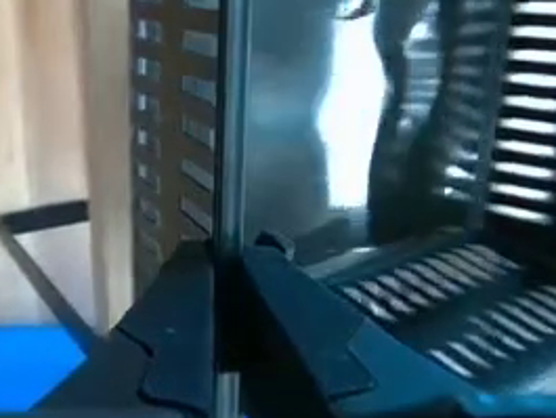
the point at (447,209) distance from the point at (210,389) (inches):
6.8
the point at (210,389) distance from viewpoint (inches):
2.6
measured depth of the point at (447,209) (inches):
8.9
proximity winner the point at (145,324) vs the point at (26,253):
point at (145,324)
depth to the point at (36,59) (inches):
11.8
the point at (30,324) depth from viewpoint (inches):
13.2
